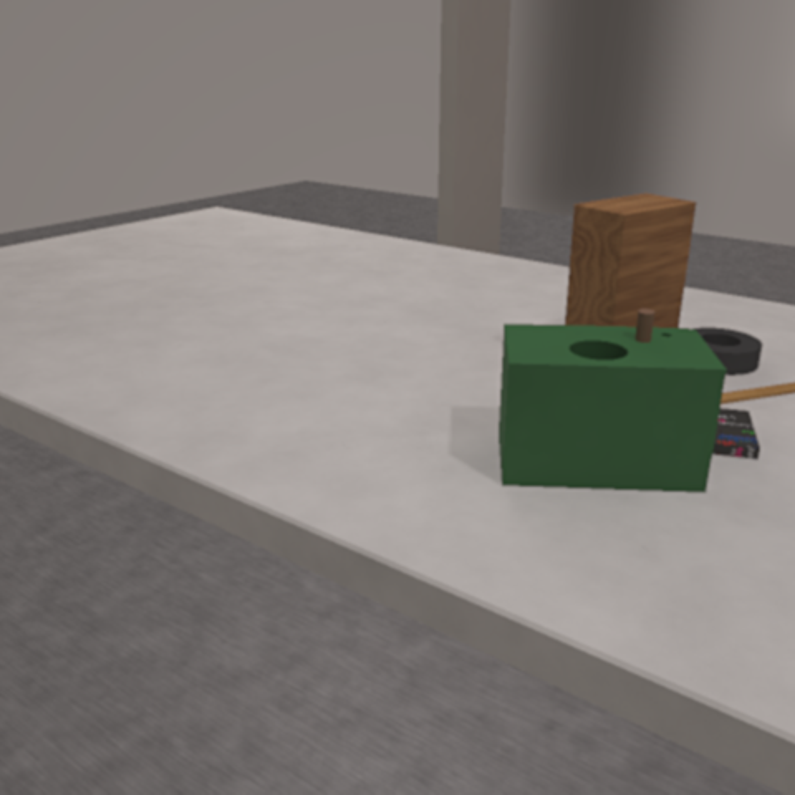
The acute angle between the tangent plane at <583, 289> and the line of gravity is 0°.
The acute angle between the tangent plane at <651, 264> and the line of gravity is 0°.
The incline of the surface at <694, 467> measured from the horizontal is 90°.
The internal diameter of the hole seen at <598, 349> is 0.034 meters.
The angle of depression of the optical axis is 23°.
